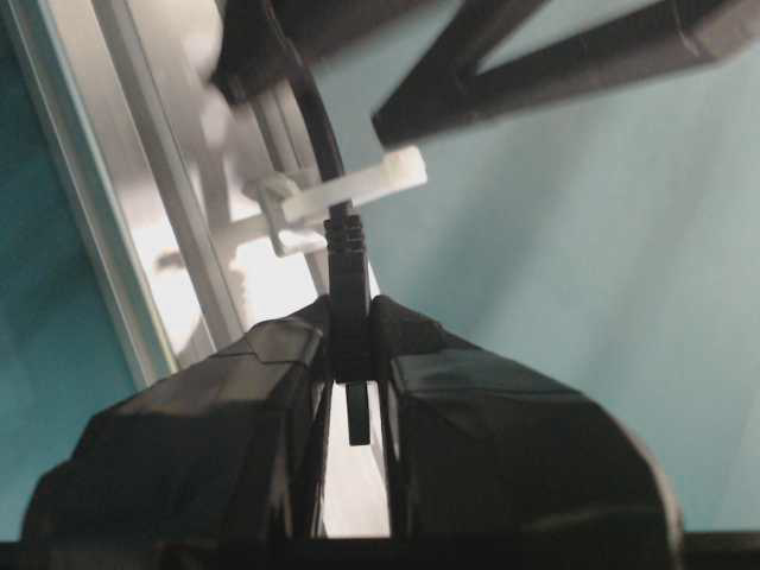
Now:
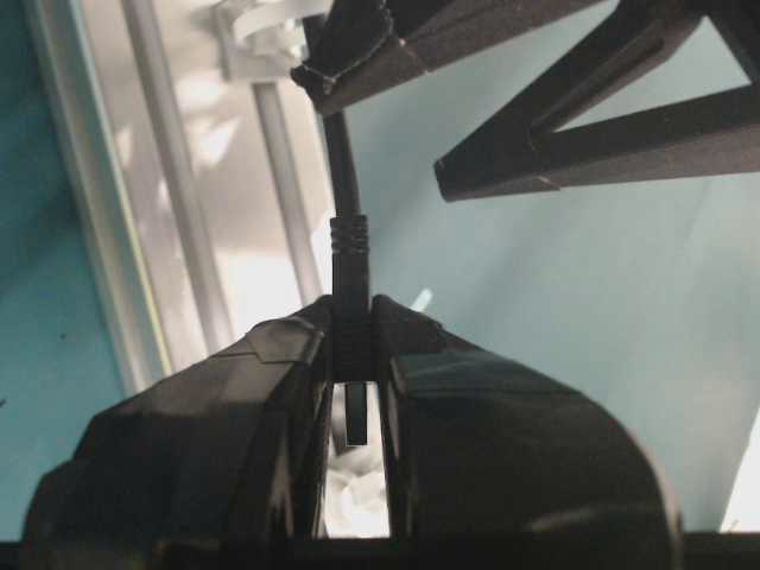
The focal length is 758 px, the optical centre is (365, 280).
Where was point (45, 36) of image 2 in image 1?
[90, 241]
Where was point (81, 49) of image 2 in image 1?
[125, 257]
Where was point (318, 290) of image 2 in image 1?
hidden
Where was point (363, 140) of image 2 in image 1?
[427, 269]
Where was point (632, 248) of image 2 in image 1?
[730, 317]
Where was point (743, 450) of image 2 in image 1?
out of view
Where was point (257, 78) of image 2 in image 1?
[307, 250]
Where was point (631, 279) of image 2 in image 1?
[733, 350]
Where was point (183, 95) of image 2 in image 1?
[233, 282]
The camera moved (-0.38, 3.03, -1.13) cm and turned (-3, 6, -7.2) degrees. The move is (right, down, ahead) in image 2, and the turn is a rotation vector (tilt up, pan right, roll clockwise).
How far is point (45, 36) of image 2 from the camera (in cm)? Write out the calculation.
In image 1: (90, 241)
Lens distortion: small
Corrected for the turn = (90, 241) rotated by (3, -6, 7.2) degrees = (5, 157)
Parallax in y = 157 - 36 = 121 px
Pixels from centre = 157 - 280 = -123 px
Depth = (focal length * move down - pixels from centre * move ahead) / parallax = (758 * 3.03 - (-123) * (-1.13)) / 121 = (2296.74 - 138.99) / 121 = 2157.75 / 121 = 17.8 cm
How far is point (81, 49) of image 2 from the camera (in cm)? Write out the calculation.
In image 1: (125, 257)
Lens distortion: small
Corrected for the turn = (125, 257) rotated by (3, -6, 7.2) degrees = (41, 179)
Parallax in y = 179 - 49 = 130 px
Pixels from centre = 179 - 280 = -101 px
Depth = (focal length * move down - pixels from centre * move ahead) / parallax = (758 * 3.03 - (-101) * (-1.13)) / 130 = (2296.74 - 114.13) / 130 = 2182.61 / 130 = 16.8 cm
